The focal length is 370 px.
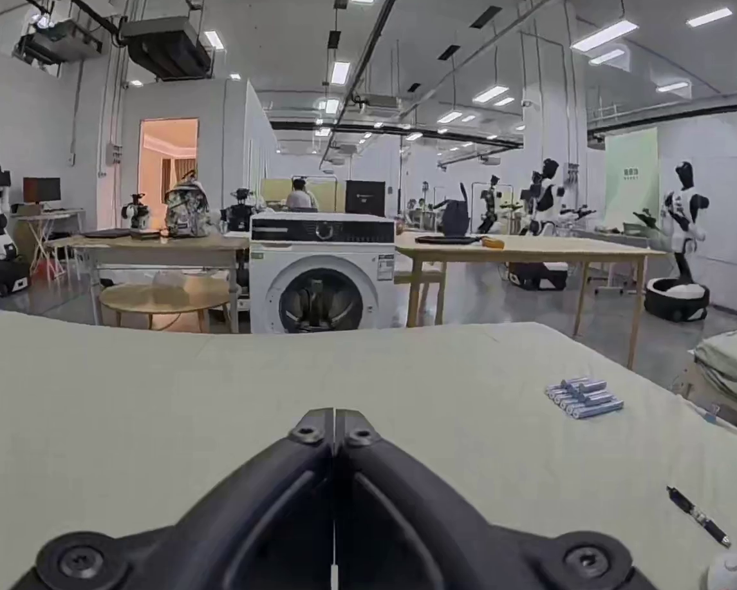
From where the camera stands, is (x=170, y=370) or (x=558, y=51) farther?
(x=558, y=51)

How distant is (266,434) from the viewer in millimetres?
525

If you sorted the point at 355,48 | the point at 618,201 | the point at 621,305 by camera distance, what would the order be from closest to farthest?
the point at 621,305 < the point at 618,201 < the point at 355,48

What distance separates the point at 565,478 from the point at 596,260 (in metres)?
1.625

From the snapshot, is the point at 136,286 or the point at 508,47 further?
the point at 508,47

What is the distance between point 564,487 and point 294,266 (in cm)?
121.0

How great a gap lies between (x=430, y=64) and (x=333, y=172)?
3.868 metres

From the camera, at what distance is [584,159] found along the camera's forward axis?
230.33 inches

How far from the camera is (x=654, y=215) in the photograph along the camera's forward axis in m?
3.428

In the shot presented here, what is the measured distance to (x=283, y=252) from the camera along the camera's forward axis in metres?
1.392

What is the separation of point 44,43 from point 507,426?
666.9 cm

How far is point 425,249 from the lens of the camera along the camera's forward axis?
5.015 ft

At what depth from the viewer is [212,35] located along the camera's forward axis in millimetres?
6479

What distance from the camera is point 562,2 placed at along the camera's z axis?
502.3 cm

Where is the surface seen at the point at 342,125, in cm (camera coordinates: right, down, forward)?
(-56.1, -386.3, 776.9)

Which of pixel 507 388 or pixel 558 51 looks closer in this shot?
pixel 507 388

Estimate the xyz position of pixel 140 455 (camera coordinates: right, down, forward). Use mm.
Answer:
(-312, 238, 421)

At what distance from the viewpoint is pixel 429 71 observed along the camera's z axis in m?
8.076

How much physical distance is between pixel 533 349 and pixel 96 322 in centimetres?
197.1

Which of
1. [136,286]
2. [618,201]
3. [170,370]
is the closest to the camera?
[170,370]

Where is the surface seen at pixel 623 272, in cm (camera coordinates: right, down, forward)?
(357.1, -21.4, 435.5)

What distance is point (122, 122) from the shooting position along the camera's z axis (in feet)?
16.513

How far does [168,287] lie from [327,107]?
7.592 m
